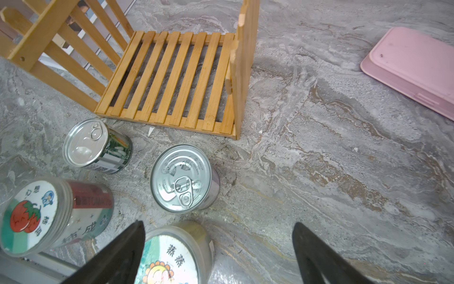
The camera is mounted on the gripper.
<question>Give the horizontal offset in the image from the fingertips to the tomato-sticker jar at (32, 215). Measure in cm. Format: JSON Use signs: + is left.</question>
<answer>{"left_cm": 21.8}</answer>
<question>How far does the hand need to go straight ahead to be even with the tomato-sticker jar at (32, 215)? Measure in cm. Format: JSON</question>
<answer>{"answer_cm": 6.4}</answer>
